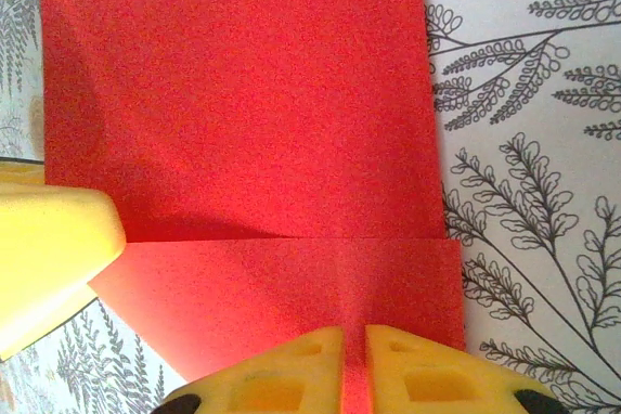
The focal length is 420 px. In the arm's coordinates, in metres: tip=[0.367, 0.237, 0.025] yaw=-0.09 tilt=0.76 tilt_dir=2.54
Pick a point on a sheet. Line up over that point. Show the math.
Sheet: at (238, 88)
Spot straight below the gripper: (385, 328)
Error right in the image ≈ -0.036 m
Error up in the image ≈ 0.059 m
Image right, in the arm's axes = (cos(yaw), sin(yaw)) = (cos(-0.09), sin(-0.09)) = (0.996, -0.090)
Image up, in the arm's axes = (-sin(yaw), cos(yaw)) = (0.090, 0.996)
Move = error right × image right + error up × image up = -0.036 × (0.996, -0.090) + 0.059 × (0.090, 0.996) = (-0.031, 0.062) m
Goal = tip + move = (0.367, 0.237) + (-0.031, 0.062) = (0.336, 0.299) m
Distance to move = √((-0.031)² + 0.062²) = 0.069 m
Lined up before the move (within 0.02 m)? 0.069 ≥ 0.02, so no
